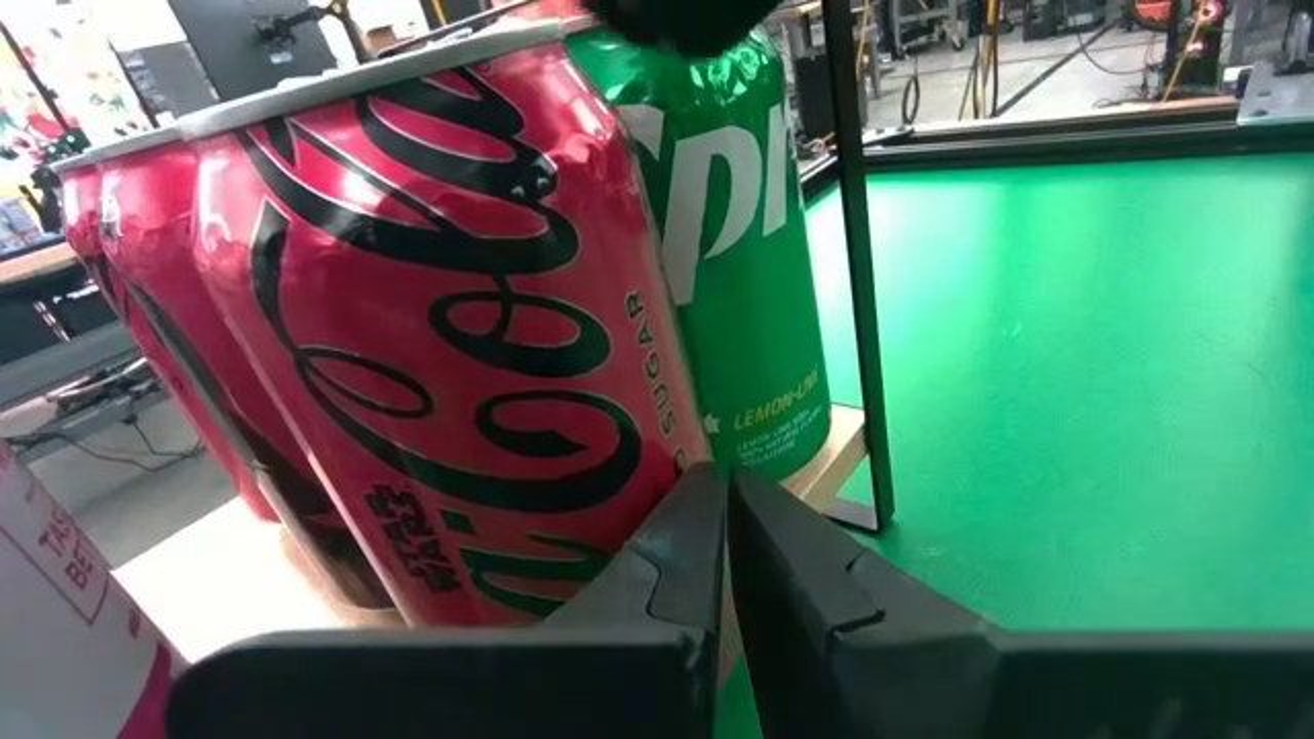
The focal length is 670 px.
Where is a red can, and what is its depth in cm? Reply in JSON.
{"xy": [148, 163], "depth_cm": 12.0}
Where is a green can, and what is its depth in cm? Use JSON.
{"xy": [705, 111], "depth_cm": 13.0}
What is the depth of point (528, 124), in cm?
8.6
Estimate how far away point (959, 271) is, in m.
0.38
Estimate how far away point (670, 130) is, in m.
0.13
